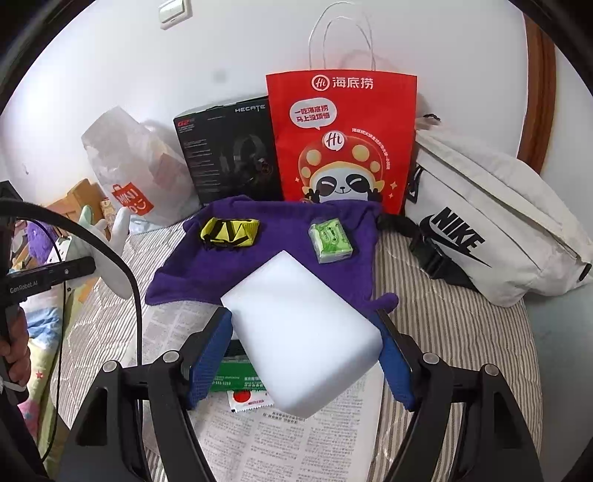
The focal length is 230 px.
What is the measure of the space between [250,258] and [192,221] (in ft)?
0.51

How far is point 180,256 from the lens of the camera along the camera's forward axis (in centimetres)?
36.7

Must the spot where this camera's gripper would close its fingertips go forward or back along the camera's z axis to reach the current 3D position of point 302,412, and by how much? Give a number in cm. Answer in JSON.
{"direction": "back", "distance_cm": 4.9}

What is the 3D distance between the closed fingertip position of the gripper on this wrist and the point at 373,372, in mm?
169

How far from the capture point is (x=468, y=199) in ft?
0.83

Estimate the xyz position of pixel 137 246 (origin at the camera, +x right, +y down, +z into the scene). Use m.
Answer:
(-0.396, -0.013, 0.450)

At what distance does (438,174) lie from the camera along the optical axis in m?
0.29

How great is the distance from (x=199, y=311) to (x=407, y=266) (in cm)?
33.5

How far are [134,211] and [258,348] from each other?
1.617 ft

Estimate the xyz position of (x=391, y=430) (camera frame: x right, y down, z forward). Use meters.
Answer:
(0.099, 0.194, 0.178)

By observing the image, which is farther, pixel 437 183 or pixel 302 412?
pixel 437 183

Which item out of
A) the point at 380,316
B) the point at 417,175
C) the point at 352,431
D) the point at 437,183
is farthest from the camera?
the point at 417,175

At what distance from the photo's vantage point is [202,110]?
1.092 ft

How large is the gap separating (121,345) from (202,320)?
17.1 cm

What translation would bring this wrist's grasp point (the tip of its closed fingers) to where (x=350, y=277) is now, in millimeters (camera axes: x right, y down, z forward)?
(72, 0, 197)

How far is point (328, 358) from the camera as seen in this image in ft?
0.28

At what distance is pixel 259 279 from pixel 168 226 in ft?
1.58

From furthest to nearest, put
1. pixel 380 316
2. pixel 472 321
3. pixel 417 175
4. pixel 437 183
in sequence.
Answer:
pixel 417 175 → pixel 437 183 → pixel 472 321 → pixel 380 316

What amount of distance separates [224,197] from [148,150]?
0.665 feet

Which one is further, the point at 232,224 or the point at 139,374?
the point at 232,224

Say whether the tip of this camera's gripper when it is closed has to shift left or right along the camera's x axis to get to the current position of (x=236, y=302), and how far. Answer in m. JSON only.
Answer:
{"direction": "left", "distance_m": 0.035}

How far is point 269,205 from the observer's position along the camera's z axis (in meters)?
0.43

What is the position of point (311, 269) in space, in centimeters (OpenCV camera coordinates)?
(1.6, 2.7, 34.6)

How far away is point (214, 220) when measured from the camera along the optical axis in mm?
420

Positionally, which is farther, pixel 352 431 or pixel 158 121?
pixel 158 121

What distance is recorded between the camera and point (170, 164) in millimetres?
415

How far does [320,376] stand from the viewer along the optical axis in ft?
0.27
